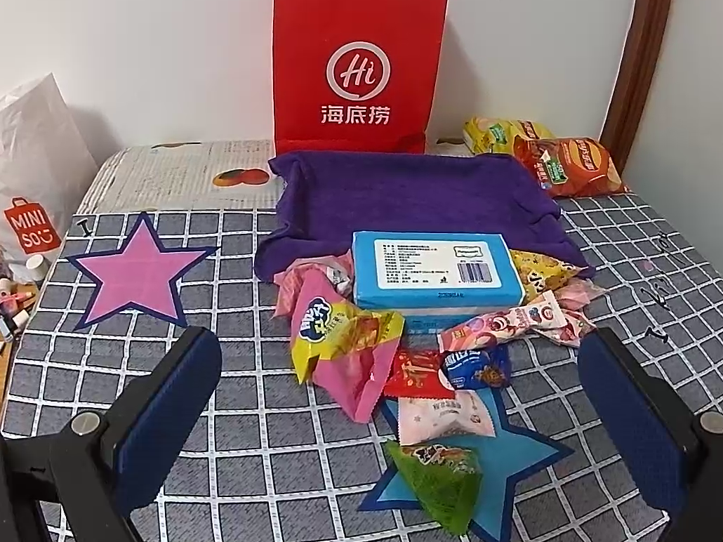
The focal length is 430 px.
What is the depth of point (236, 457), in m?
0.270
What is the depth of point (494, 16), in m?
0.686
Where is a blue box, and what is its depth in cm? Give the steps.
Pixel: (436, 279)
Endpoints: (355, 281), (520, 285)
Span in pixels = √((520 − 355)² + (285 − 281)²) = 165 px
Actual span ≈ 15.6 cm
Depth = focal length × actual span ÷ span in pixels = 430 × 15.6 ÷ 165 = 40.7 cm
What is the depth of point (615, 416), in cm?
8.2
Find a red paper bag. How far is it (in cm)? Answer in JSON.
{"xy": [355, 44], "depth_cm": 53.3}
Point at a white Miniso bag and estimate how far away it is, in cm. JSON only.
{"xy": [35, 152], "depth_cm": 44.9}
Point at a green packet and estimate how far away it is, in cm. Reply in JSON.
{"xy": [444, 475], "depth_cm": 24.2}
